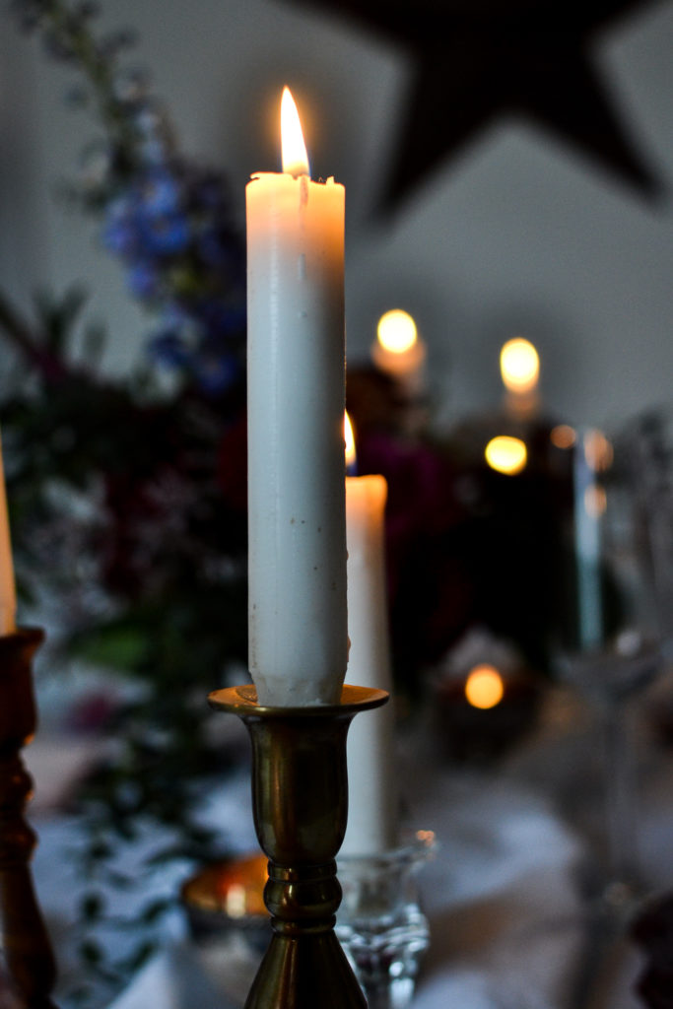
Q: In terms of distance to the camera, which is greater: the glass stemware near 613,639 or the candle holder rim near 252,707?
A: the glass stemware
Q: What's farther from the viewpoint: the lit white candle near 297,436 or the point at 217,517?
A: the point at 217,517
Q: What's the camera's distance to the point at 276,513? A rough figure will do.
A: 342 mm
